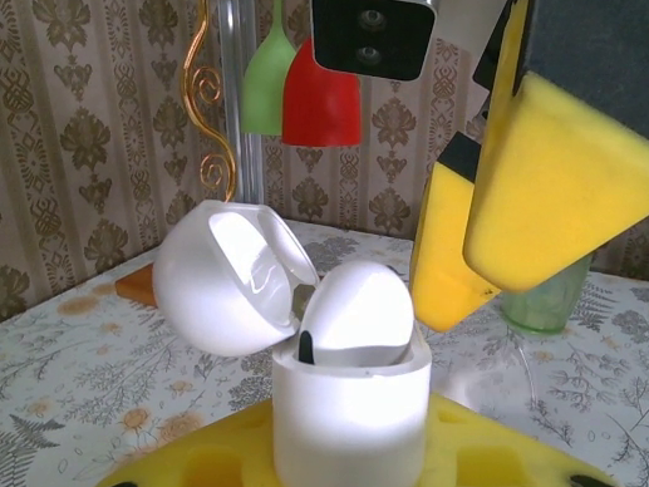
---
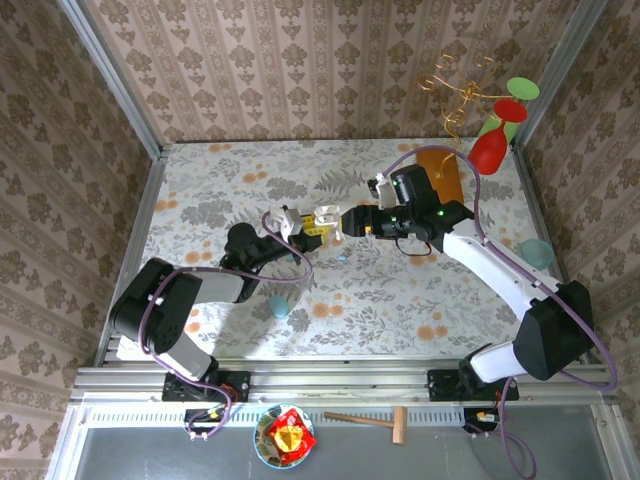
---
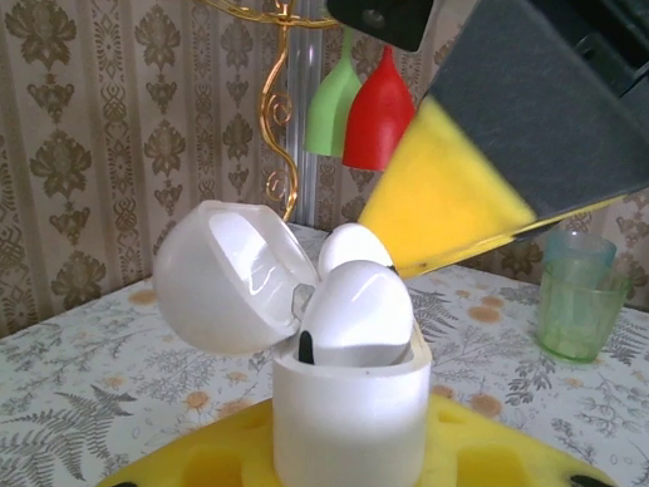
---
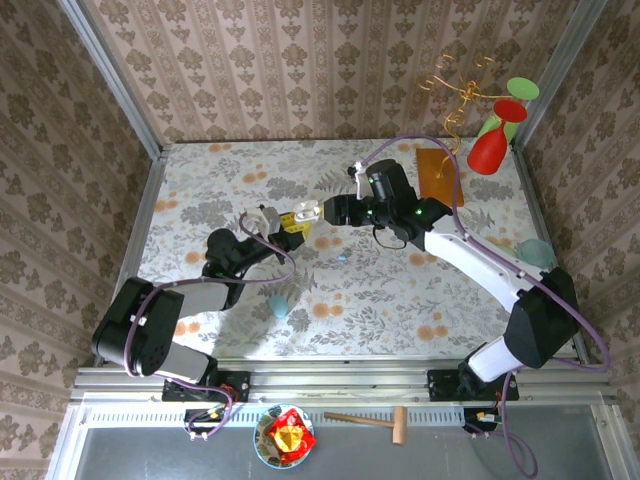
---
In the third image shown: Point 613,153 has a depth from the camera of 9.9 centimeters.
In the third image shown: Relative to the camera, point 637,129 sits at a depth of 9.9 centimeters.
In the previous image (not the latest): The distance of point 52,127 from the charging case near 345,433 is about 56.2 centimeters.
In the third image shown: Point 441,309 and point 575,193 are 52.1 centimeters apart.
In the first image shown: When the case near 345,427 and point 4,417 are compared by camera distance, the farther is point 4,417.
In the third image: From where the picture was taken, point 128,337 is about 51.5 centimeters away.
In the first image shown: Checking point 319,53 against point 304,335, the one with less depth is point 304,335.
